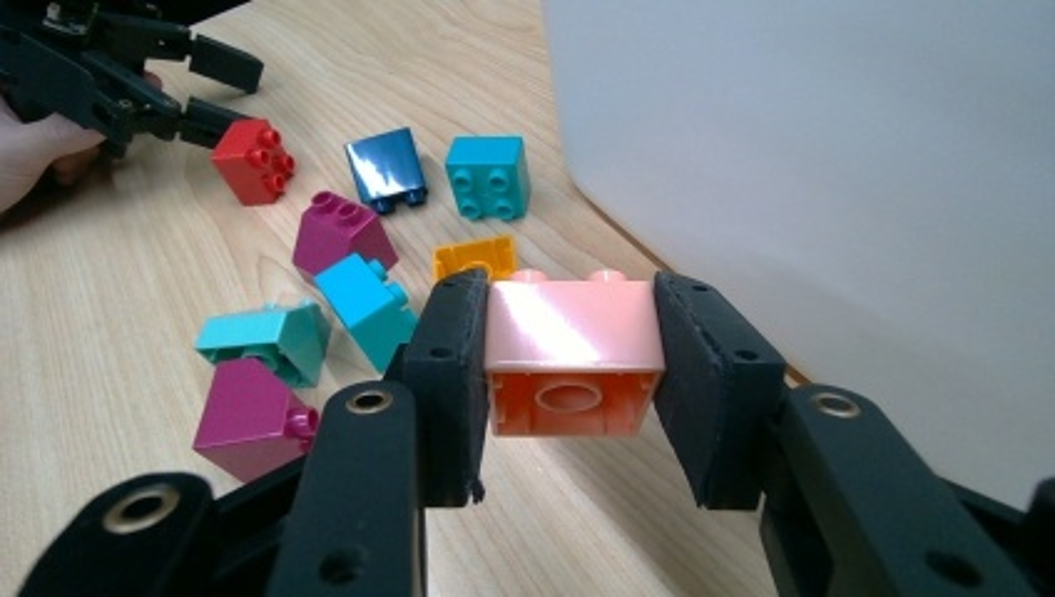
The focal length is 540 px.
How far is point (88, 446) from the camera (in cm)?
20.5
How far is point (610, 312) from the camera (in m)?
0.10
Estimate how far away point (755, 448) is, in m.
0.08
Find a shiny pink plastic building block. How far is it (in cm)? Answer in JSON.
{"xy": [573, 349], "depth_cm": 9.7}
